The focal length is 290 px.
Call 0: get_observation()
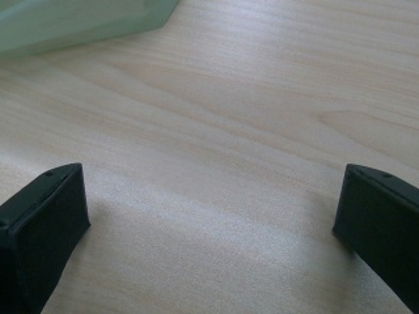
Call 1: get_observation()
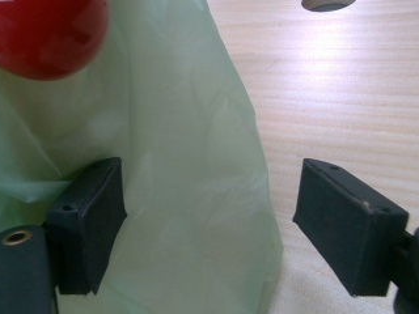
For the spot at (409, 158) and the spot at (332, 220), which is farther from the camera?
the spot at (409, 158)

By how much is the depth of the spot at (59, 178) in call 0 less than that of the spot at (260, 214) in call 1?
0.085 m

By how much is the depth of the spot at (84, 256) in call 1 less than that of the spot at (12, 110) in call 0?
0.057 m

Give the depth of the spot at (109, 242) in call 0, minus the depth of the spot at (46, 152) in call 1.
0.029 m

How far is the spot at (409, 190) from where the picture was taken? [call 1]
0.158 m

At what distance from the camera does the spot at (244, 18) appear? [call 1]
0.304 m

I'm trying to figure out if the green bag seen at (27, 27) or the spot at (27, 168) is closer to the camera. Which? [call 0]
the spot at (27, 168)

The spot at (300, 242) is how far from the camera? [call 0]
0.101 m

